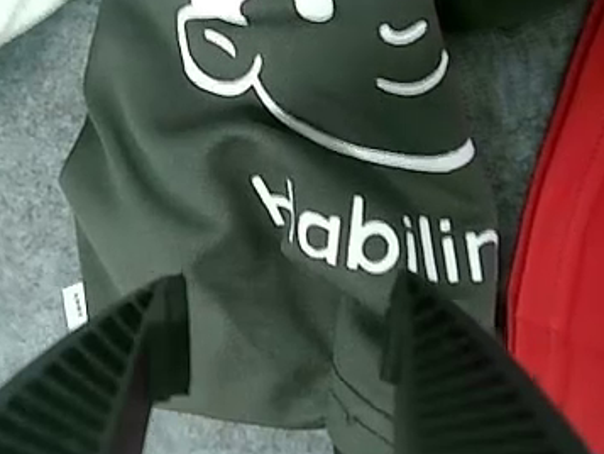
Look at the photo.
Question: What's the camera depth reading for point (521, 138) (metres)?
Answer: 0.236 meters.

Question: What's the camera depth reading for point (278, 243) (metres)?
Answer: 0.222 meters.

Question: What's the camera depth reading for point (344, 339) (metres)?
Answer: 0.223 meters.

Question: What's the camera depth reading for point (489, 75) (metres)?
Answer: 0.231 meters.

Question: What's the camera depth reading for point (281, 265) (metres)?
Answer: 0.224 meters.

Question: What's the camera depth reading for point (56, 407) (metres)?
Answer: 0.099 meters.

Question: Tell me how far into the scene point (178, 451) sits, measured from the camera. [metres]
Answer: Point (178, 451) sits about 0.257 meters away.

